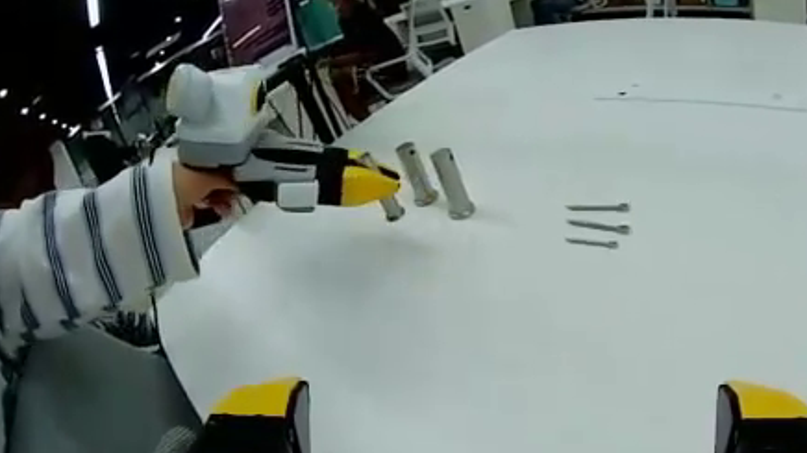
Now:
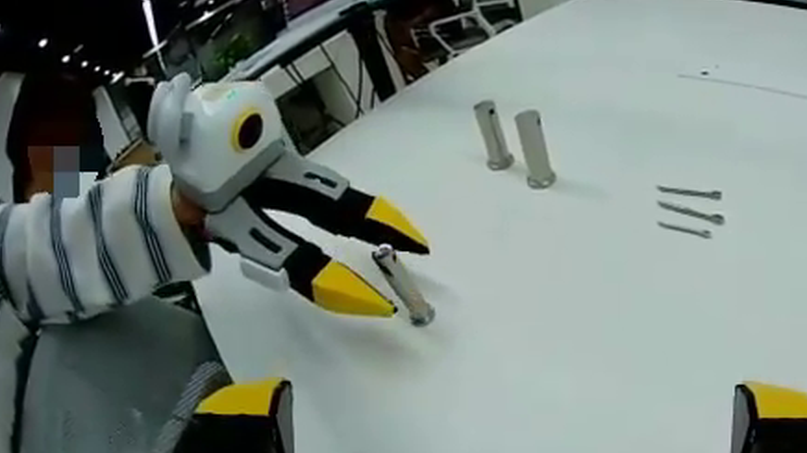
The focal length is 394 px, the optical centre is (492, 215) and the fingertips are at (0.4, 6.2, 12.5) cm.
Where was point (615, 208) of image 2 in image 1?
[528, 230]
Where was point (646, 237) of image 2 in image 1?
[555, 254]
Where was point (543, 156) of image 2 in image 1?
[460, 189]
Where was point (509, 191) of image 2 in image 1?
[434, 225]
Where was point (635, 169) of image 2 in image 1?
[548, 192]
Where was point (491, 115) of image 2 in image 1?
[412, 155]
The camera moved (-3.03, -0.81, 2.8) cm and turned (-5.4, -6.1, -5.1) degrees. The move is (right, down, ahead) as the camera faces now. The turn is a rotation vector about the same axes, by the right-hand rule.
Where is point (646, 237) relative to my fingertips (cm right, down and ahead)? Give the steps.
Match in image 1: (555, 254)
Lens distortion: too large to triangulate
Estimated depth ≈ 26.1 cm
Right of the camera ≈ 10.8 cm
Down from the camera ≈ 1.5 cm
From the fingertips = (right, down, depth) - fingertips = (10.8, 1.5, 26.1) - (0.4, 6.2, 12.5) = (10.4, -4.7, 13.6) cm
Would the fingertips close on that exact spot? no
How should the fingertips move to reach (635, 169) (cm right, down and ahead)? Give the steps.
Match in image 1: (548, 192)
Lens distortion: too large to triangulate
Estimated depth ≈ 32.3 cm
Right of the camera ≈ 12.4 cm
Down from the camera ≈ -4.0 cm
From the fingertips = (right, down, depth) - fingertips = (12.4, -4.0, 32.3) - (0.4, 6.2, 12.5) = (12.0, -10.2, 19.8) cm
Would the fingertips close on that exact spot? no
